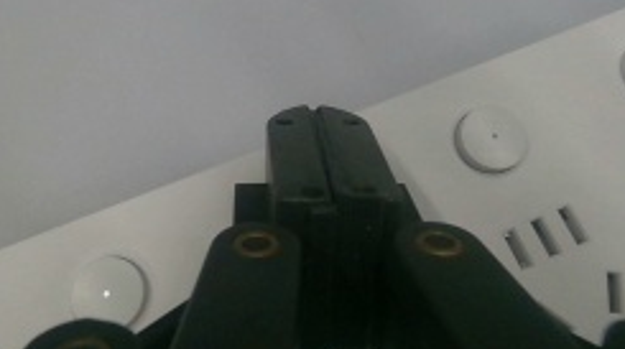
How do I get the power strip @ (x=600, y=149) to the location of the round button @ (x=491, y=136)? Answer in camera directions: left/right, up/down, forward/back. Measure in centimetres. Count left and up and forward as positive. Answer in JSON.
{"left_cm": 2.3, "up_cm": 0.3, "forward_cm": 0.0}
Is the round button @ (x=491, y=136) slimmer than 3.2cm? Answer in JSON.
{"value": true}
